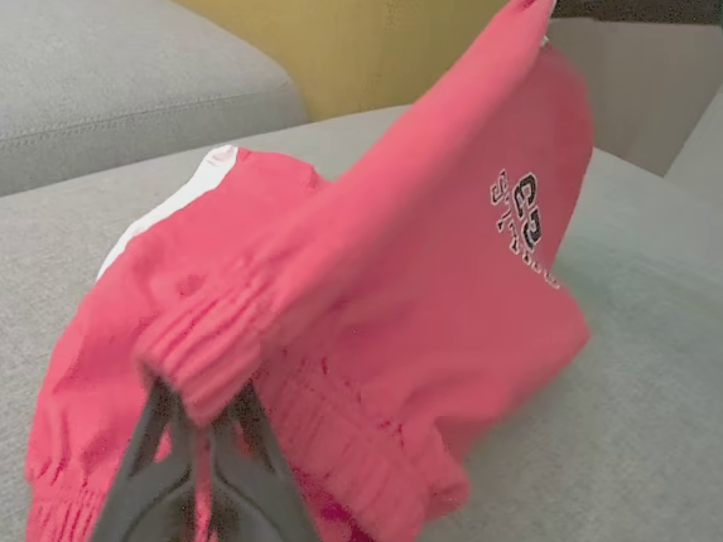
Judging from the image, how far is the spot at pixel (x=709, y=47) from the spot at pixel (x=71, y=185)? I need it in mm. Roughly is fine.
853
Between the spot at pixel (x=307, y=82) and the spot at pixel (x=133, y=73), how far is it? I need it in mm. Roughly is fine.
255
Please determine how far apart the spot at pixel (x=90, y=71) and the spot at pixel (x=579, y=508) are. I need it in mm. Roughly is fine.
515
